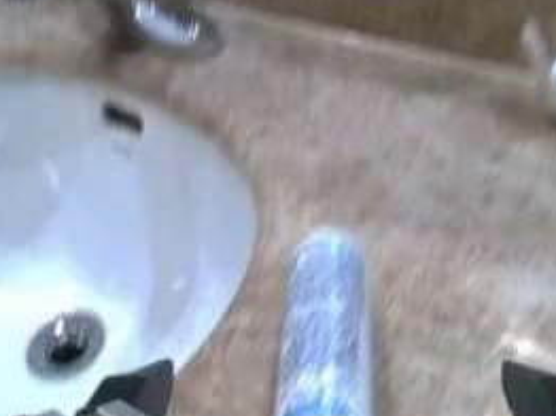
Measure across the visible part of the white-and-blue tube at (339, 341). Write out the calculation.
Actual span ≈ 3.8 cm
Endpoints: (281, 341), (374, 341)
Span in the image = 374 - 281 = 93 px
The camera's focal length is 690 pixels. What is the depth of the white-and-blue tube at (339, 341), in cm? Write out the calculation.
Depth = focal length × actual span / span in the image = 690 × 3.8 / 93 = 28.2 cm
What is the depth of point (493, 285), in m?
0.348
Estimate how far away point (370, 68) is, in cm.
53.0
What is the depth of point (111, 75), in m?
0.571
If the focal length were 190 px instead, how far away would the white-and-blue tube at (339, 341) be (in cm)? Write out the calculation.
Depth = focal length × actual span / span in the image = 190 × 3.8 / 93 = 7.8 cm
